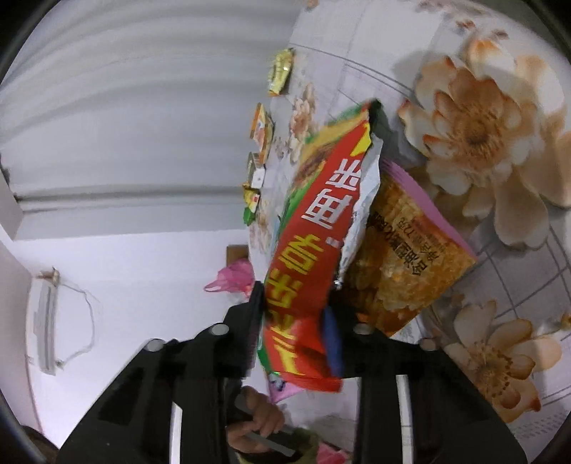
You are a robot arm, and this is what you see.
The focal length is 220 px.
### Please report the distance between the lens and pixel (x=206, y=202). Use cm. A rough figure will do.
135 centimetres

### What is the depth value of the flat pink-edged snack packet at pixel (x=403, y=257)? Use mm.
95 millimetres

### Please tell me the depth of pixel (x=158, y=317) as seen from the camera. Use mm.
1279 millimetres

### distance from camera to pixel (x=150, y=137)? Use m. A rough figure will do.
0.88 metres

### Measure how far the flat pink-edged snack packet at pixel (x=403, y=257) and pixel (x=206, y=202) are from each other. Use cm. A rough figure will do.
141 centimetres

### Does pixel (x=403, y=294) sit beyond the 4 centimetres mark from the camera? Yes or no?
Yes

